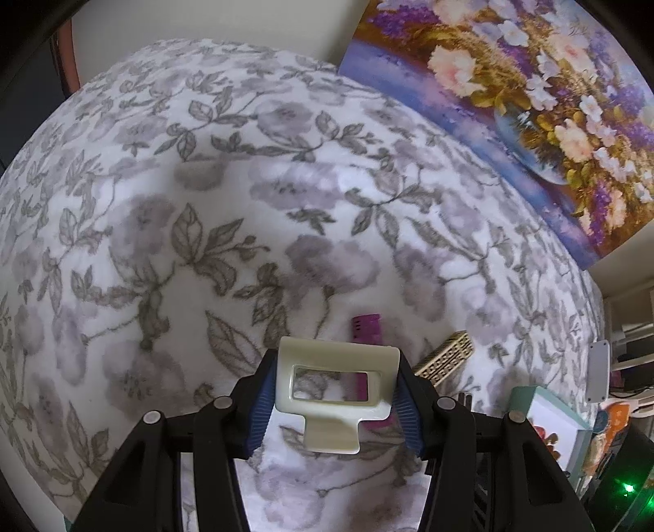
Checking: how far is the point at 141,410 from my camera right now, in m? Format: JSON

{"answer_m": 0.121}

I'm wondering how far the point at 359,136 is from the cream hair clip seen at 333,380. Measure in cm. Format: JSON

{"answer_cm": 24.2}

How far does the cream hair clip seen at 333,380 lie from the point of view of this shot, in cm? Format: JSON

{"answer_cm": 16.3}

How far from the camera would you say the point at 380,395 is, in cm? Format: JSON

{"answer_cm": 9.7}

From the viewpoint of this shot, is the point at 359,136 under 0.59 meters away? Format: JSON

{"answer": true}

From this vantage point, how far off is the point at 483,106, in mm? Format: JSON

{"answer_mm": 235}

